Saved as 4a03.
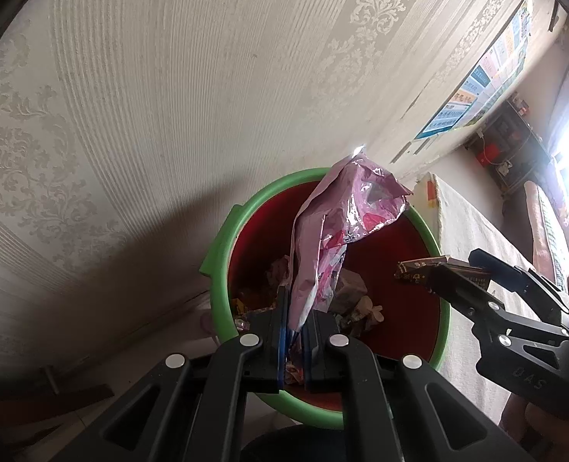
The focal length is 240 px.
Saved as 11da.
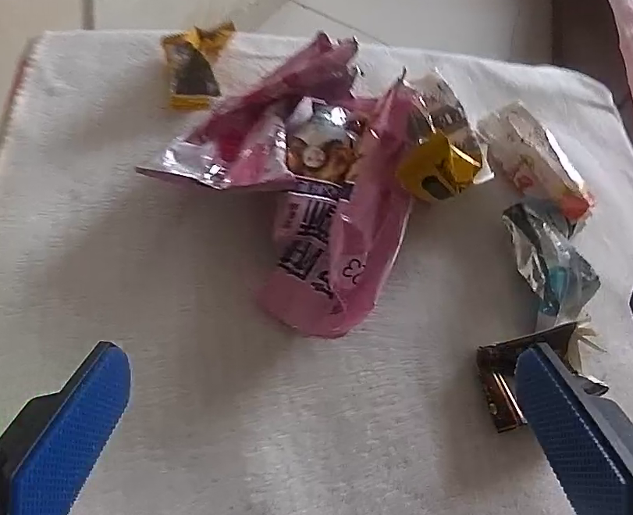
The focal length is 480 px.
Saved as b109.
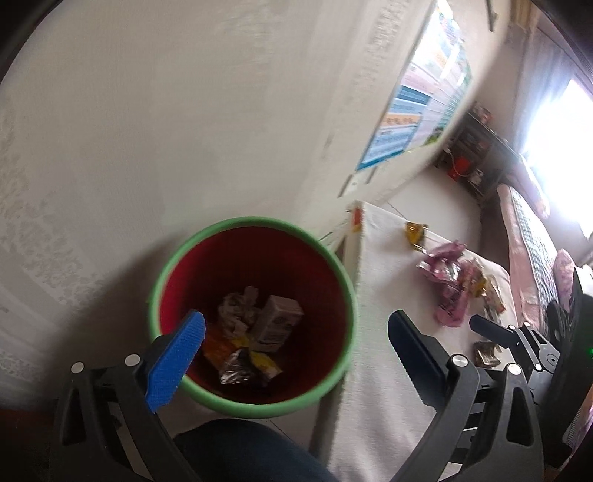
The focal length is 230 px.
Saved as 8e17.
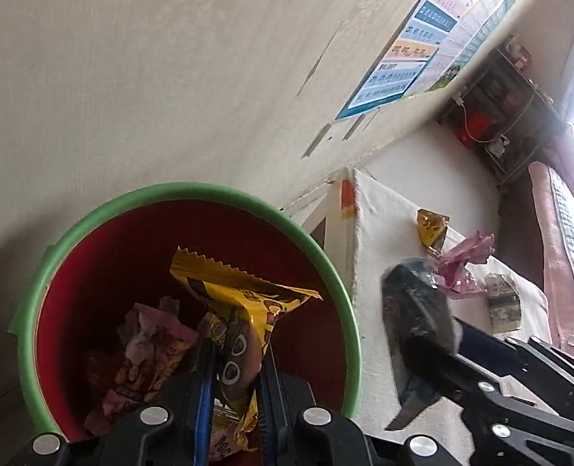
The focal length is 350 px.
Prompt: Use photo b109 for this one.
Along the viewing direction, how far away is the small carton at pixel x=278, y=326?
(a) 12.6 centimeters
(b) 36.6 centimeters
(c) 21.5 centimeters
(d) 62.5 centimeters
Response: b

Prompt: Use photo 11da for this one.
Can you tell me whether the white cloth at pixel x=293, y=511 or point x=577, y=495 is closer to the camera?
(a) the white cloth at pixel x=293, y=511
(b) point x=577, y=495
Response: b

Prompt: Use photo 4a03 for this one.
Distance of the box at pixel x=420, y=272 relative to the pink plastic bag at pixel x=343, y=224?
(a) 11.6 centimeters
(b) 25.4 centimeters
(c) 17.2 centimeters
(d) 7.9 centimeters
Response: d

